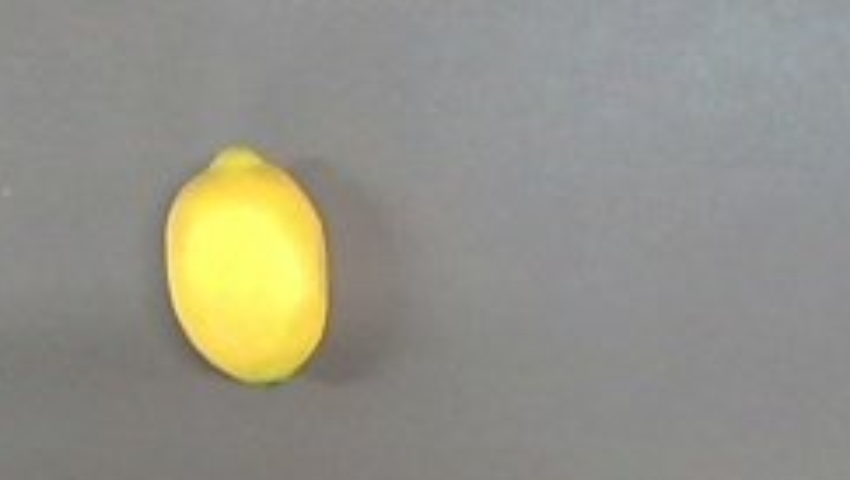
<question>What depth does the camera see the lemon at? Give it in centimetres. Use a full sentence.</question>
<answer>The distance from the camera to the lemon is 50.4 cm.</answer>
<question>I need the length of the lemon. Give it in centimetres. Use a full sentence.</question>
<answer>The length of the lemon is about 8.9 cm.</answer>
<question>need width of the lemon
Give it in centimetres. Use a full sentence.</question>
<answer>From the image, the width of the lemon is estimated at 5.8 cm.</answer>
